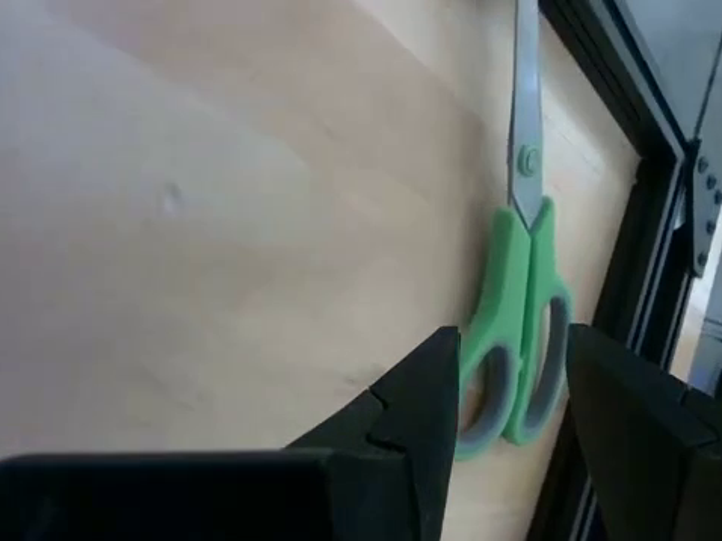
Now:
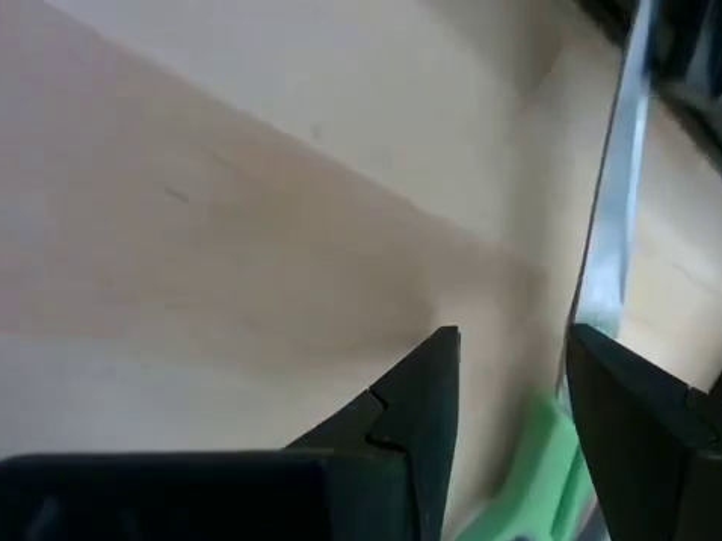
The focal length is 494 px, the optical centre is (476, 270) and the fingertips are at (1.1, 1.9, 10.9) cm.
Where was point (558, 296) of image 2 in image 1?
[495, 142]
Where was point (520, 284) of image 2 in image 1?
[469, 124]
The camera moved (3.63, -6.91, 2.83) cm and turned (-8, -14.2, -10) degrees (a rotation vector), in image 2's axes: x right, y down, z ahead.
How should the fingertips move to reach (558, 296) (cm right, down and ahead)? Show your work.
In image 1: (495, 142)
Lens distortion: small
Corrected for the turn = (495, 142) rotated by (8, 14.2, 10) degrees = (656, 74)
Parallax in y = 74 − 296 = -222 px
Pixels from centre = 74 − 270 = -196 px
Depth = (focal length × move down − pixels from centre × move ahead) ÷ parallax = (494 × (-6.91) − (-196) × 2.83) ÷ (-222) = (-3413.54 − (-554.68)) ÷ (-222) = -2858.86 ÷ (-222) = 12.9 cm
Right of the camera = (x − centre x) × depth ÷ focal length = (558 − 476) × 12.9 ÷ 494 = 2.1 cm
Down from the camera = (y − centre y) × depth ÷ focal length = (296 − 270) × 12.9 ÷ 494 = 0.7 cm
From the fingertips = (right, down, depth) − fingertips = (2.1, 0.7, 12.9) − (1.1, 1.9, 10.9) = (1.0, -1.2, 2.0) cm
Between the fingers? no
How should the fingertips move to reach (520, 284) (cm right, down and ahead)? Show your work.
In image 1: (469, 124)
Lens distortion: small
Corrected for the turn = (469, 124) rotated by (8, 14.2, 10) degrees = (631, 51)
Parallax in y = 51 − 284 = -233 px
Pixels from centre = 51 − 270 = -219 px
Depth = (focal length × move down − pixels from centre × move ahead) ÷ parallax = (494 × (-6.91) − (-219) × 2.83) ÷ (-233) = (-3413.54 − (-619.77)) ÷ (-233) = -2793.77 ÷ (-233) = 12.0 cm
Right of the camera = (x − centre x) × depth ÷ focal length = (520 − 476) × 12.0 ÷ 494 = 1.1 cm
Down from the camera = (y − centre y) × depth ÷ focal length = (284 − 270) × 12.0 ÷ 494 = 0.3 cm
From the fingertips = (right, down, depth) − fingertips = (1.1, 0.3, 12.0) − (1.1, 1.9, 10.9) = (0.0, -1.6, 1.1) cm
Between the fingers? no
